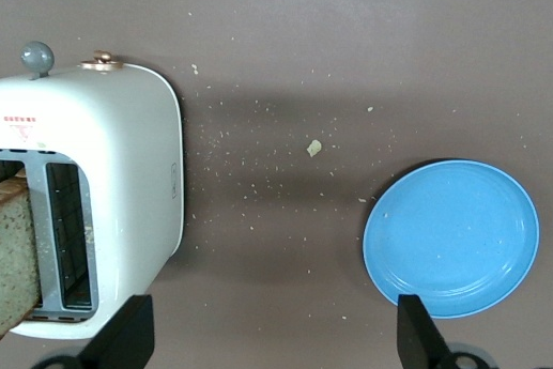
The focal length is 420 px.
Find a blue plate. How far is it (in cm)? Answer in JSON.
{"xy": [452, 232], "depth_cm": 48.4}
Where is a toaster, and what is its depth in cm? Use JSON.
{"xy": [91, 131], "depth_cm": 30.4}
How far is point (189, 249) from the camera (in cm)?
50.4
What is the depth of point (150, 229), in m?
0.377
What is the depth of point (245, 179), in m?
0.478
